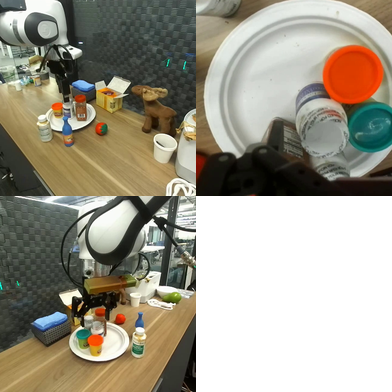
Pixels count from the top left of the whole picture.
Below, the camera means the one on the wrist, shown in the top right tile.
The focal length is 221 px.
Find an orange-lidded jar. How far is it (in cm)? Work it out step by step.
Position in the image: (353, 74)
Edges: (322, 74), (383, 74)
Apparent size = 383 − 322 = 61 px
Physical size ≈ 5.2 cm
Distance = focal length × physical size ÷ apparent size = 221 × 5.2 ÷ 61 = 18.8 cm
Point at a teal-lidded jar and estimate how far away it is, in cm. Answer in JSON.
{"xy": [374, 127], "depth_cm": 20.8}
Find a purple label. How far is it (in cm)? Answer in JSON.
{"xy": [323, 127], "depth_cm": 17.2}
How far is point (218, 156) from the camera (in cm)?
10.6
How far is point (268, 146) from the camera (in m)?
0.119
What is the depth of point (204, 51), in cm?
23.3
